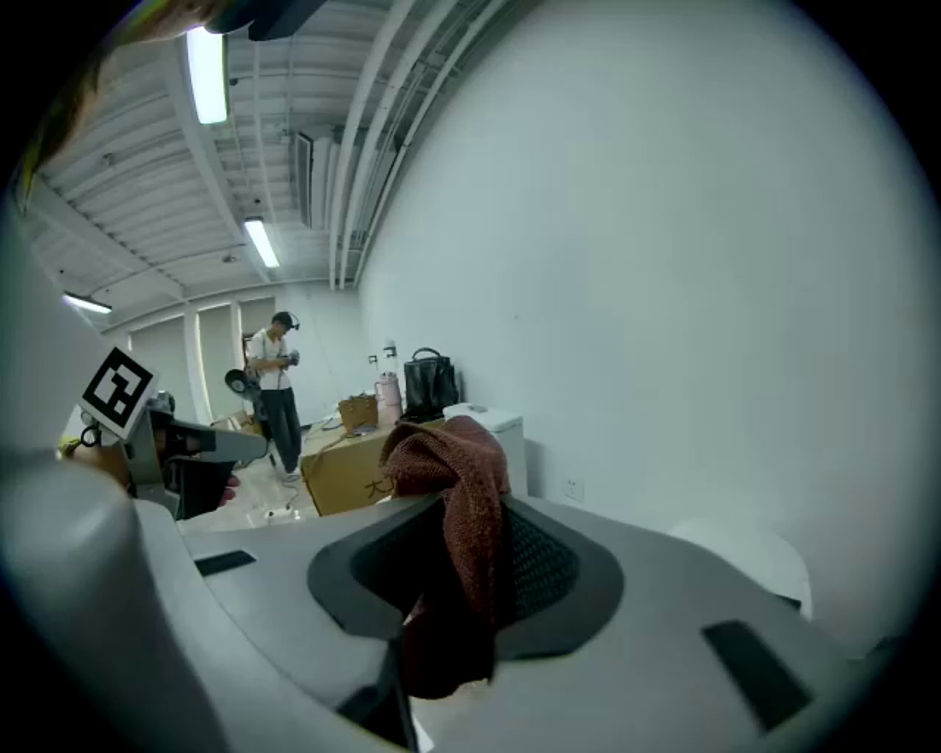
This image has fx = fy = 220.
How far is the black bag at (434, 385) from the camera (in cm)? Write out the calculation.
Real size ≈ 24.9 cm
Opposite edges: (406, 384), (456, 386)
Apparent size = sqrt((456 - 406)^2 + (386 - 384)^2) = 50 px
Distance = focal length * real size / apparent size = 220 * 24.9 / 50 = 109.6 cm
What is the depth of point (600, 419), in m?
0.585
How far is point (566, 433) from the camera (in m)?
0.687
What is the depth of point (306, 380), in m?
3.354
